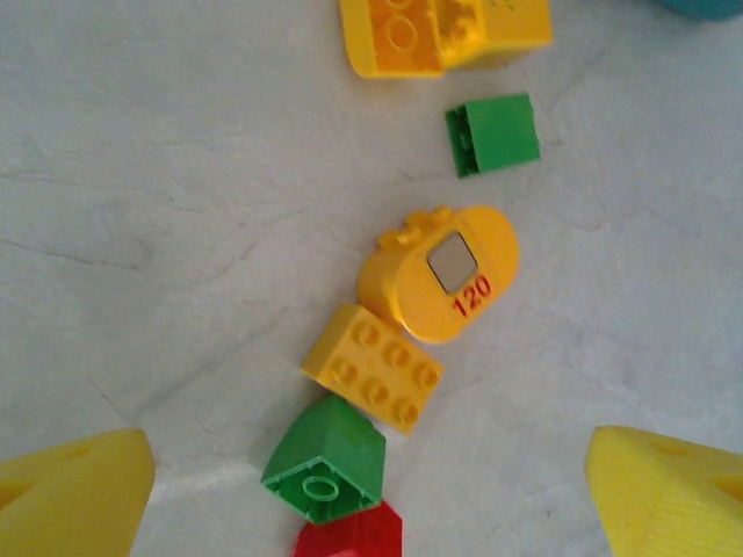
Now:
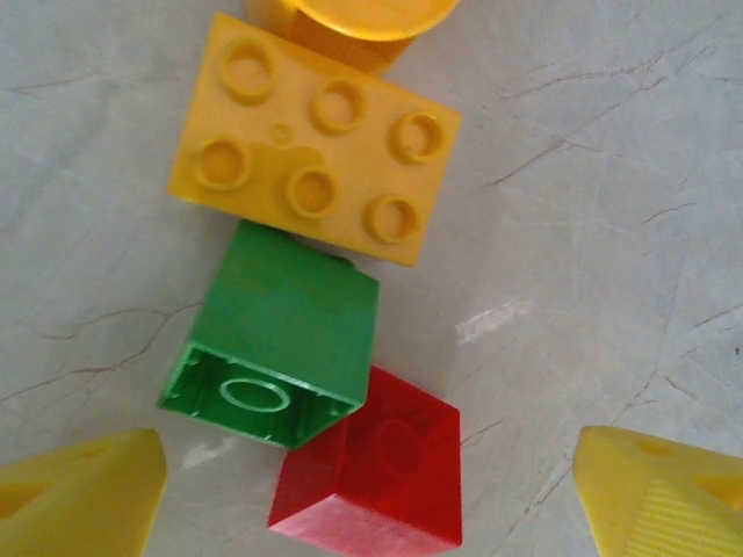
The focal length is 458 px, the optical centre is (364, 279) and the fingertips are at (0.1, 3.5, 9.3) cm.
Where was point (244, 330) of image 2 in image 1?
[338, 454]
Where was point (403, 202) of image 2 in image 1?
[414, 407]
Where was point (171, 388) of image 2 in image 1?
[284, 476]
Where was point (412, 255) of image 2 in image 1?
[409, 431]
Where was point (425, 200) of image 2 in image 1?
[422, 406]
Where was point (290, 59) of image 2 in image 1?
[383, 331]
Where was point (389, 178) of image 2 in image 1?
[410, 392]
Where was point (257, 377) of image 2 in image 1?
[330, 478]
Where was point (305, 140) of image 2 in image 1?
[381, 368]
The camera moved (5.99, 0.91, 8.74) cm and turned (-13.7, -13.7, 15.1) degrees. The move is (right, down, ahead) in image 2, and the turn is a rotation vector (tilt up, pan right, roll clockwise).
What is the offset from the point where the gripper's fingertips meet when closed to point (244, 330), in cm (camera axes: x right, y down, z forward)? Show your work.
Same point in image 1: (338, 454)
Lens distortion: small
With the camera's turn undone = (338, 454) rotated by (13.7, 13.7, -15.1) degrees = (477, 327)
Parallax in x = 477 − 244 = 233 px
Pixels from centre = 477 − 364 = 113 px
Depth = (focal length × move right − pixels from centre × move ahead) ÷ parallax = (458 × 5.99 − 113 × 8.74) ÷ 233 = (2743.42 − 987.62) ÷ 233 = 1755.8 ÷ 233 = 7.5 cm
Right of the camera = (x − centre x) × depth ÷ focal length = (244 − 364) × 7.5 ÷ 458 = -2.0 cm
Down from the camera = (y − centre y) × depth ÷ focal length = (330 − 279) × 7.5 ÷ 458 = 0.8 cm
From the fingertips = (right, down, depth) − fingertips = (-2.0, 0.8, 7.5) − (0.1, 3.5, 9.3) = (-2.1, -2.7, -1.8) cm
Between the fingers? no
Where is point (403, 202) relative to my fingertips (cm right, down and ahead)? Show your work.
Same point in image 1: (414, 407)
Lens distortion: small
With the camera's turn undone = (414, 407) rotated by (13.7, 13.7, -15.1) degrees = (544, 267)
Parallax in x = 544 − 403 = 141 px
Pixels from centre = 544 − 364 = 180 px
Depth = (focal length × move right − pixels from centre × move ahead) ÷ parallax = (458 × 5.99 − 180 × 8.74) ÷ 141 = (2743.42 − 1573.2) ÷ 141 = 1170.22 ÷ 141 = 8.3 cm
Right of the camera = (x − centre x) × depth ÷ focal length = (403 − 364) × 8.3 ÷ 458 = 0.7 cm
Down from the camera = (y − centre y) × depth ÷ focal length = (202 − 279) × 8.3 ÷ 458 = -1.4 cm
From the fingertips = (right, down, depth) − fingertips = (0.7, -1.4, 8.3) − (0.1, 3.5, 9.3) = (0.6, -4.9, -1.0) cm
Between the fingers? no
